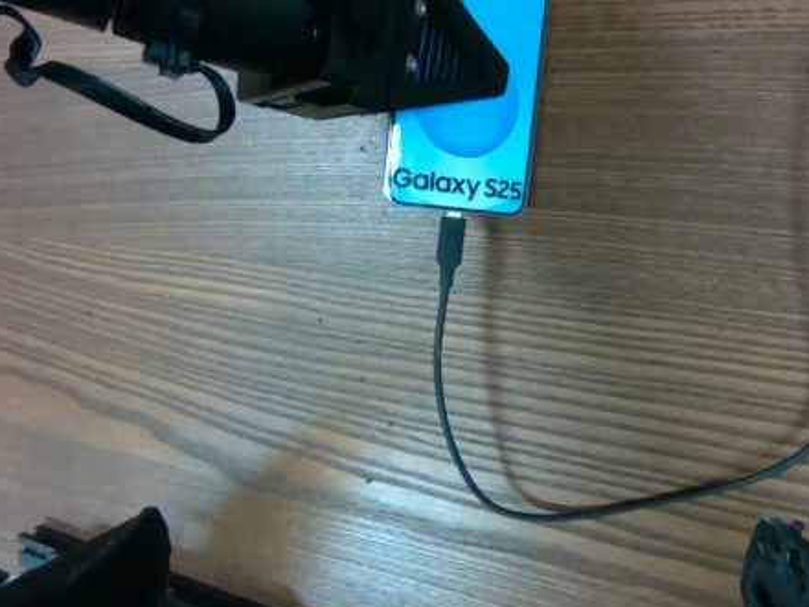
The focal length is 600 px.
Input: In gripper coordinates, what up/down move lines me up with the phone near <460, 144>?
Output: 3.4 cm up.
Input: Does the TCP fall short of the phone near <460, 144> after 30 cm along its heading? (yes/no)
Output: No.
